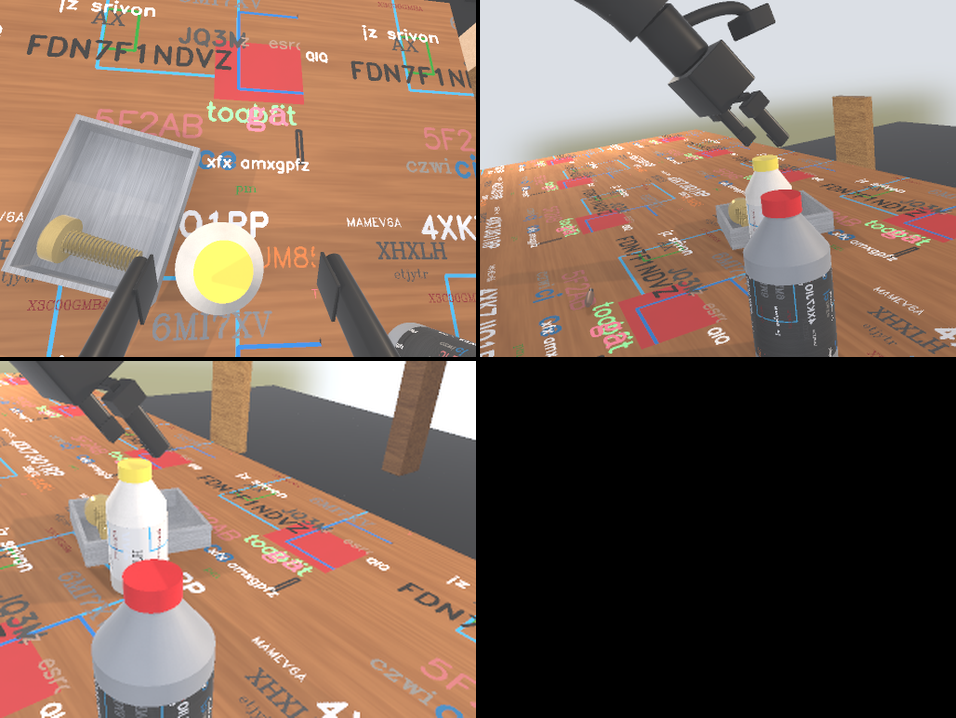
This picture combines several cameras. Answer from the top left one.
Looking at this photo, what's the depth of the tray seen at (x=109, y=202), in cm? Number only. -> 25.3
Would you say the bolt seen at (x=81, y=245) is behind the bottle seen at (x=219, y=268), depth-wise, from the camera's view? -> yes
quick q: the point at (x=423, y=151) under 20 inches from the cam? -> yes
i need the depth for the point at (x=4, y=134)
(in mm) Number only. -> 262
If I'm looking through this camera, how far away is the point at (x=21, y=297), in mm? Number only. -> 228
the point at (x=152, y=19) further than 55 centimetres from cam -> no
